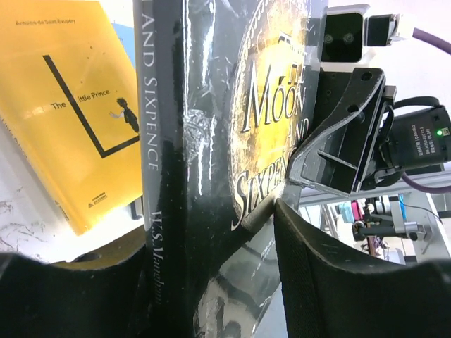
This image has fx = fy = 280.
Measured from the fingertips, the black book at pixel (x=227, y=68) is 3.2 inches away.
